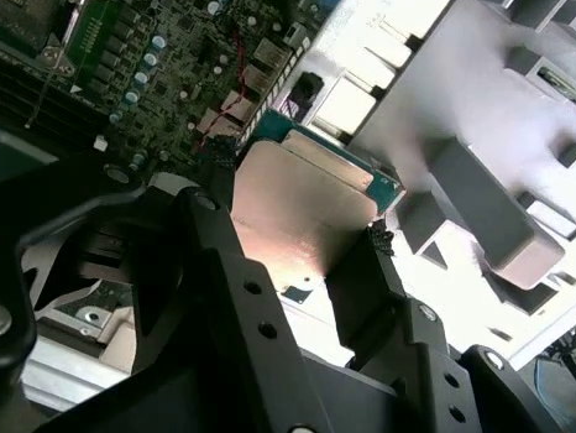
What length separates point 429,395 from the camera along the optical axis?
8.6 cm

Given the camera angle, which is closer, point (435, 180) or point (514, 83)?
point (514, 83)

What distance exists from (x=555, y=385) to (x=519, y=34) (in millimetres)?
1786

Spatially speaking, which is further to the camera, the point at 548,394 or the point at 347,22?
the point at 548,394

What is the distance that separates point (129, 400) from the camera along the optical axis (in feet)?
0.206

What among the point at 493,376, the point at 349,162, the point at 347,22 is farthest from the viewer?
the point at 347,22

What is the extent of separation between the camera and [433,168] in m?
0.381

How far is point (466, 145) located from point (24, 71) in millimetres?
315

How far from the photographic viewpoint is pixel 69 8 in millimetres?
300

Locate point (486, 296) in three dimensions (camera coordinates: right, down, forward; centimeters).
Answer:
(18.1, 7.4, 45.8)

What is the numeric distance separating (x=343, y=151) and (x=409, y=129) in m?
0.244

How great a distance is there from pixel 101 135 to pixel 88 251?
25.6 cm

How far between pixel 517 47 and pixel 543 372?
5.546ft

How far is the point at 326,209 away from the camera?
0.469 feet

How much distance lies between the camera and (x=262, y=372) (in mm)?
68

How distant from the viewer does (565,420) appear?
6.145 feet

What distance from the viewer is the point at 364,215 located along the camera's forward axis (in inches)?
5.68

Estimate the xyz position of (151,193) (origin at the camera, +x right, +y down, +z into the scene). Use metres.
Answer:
(-0.031, -0.005, 0.111)

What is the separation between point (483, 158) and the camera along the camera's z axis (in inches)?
15.08

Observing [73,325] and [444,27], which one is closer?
[73,325]

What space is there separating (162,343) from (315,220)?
65 mm

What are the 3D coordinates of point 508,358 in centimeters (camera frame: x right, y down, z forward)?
(22.1, 14.3, 49.9)

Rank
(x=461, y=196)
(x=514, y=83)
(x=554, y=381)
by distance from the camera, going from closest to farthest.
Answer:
1. (x=461, y=196)
2. (x=514, y=83)
3. (x=554, y=381)
